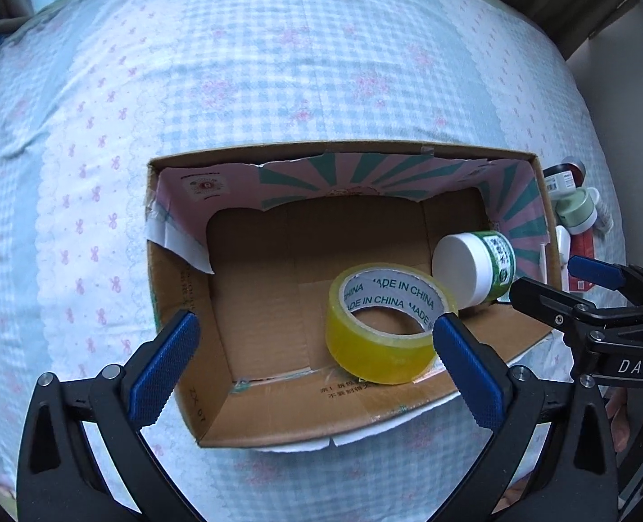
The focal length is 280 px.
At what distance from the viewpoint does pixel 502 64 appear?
0.302 meters

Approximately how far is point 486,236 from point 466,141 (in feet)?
0.452

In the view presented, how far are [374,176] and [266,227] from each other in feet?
0.315

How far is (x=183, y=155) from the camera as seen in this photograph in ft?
0.427

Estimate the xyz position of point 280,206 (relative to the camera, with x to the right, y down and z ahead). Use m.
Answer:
(-0.035, -0.045, 0.228)

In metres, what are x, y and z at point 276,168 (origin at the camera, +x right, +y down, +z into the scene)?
(-0.026, -0.054, 0.155)

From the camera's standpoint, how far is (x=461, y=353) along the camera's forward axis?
0.088m

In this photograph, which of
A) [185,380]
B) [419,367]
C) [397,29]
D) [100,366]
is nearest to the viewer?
[185,380]

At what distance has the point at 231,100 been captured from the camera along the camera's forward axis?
0.743 ft

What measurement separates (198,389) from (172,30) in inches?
14.96

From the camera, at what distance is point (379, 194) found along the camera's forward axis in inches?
9.30

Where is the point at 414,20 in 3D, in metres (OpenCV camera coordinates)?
(0.138, -0.344, 0.272)

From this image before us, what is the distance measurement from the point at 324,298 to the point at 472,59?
1.325 ft

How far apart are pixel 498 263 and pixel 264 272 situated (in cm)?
19.5

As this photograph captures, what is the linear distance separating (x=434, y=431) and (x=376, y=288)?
19.0 cm

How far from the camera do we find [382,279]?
0.729ft

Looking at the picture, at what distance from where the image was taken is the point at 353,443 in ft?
0.761

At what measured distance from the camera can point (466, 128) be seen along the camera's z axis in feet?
0.902

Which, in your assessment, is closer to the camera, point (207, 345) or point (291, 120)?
point (207, 345)

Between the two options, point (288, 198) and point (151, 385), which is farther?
point (288, 198)

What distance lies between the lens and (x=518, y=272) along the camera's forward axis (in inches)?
9.02

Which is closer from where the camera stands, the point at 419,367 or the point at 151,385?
the point at 151,385

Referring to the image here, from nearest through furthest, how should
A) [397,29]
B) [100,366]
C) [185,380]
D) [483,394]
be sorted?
[483,394] < [185,380] < [100,366] < [397,29]
